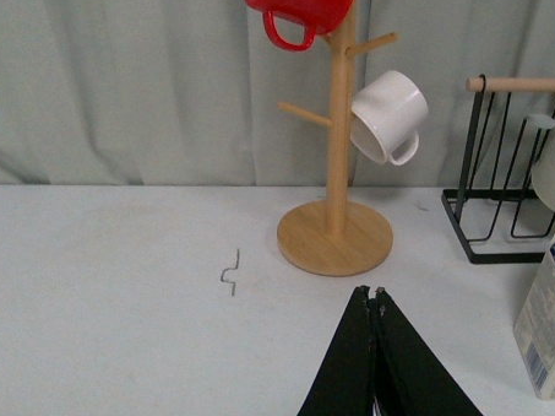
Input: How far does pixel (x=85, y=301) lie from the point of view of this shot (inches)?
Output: It's about 18.7 inches away.
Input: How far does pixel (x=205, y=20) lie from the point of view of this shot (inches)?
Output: It's about 19.4 inches away.
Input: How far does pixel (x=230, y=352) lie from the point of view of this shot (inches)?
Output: It's about 16.4 inches away.
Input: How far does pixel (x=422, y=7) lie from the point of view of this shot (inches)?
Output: It's about 18.4 inches away.
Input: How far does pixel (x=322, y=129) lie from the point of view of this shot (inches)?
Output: It's about 22.1 inches away.
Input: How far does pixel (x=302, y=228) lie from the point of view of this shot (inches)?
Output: It's about 21.0 inches away.
